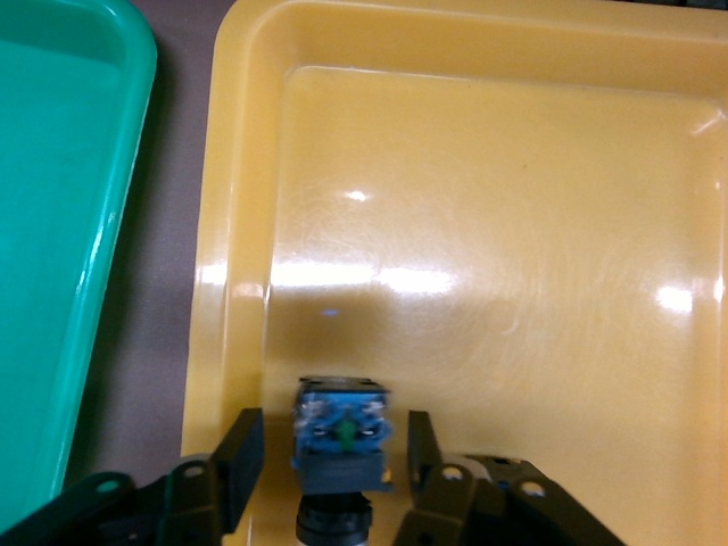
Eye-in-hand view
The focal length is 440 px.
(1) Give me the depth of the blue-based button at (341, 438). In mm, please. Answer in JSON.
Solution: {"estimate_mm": 162}
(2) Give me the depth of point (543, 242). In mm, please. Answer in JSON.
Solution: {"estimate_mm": 208}
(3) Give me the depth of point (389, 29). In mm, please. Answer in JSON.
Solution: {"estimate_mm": 185}
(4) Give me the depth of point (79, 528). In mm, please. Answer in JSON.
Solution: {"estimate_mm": 94}
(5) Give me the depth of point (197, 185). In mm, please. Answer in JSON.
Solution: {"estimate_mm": 200}
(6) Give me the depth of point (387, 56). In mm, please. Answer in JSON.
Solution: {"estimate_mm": 199}
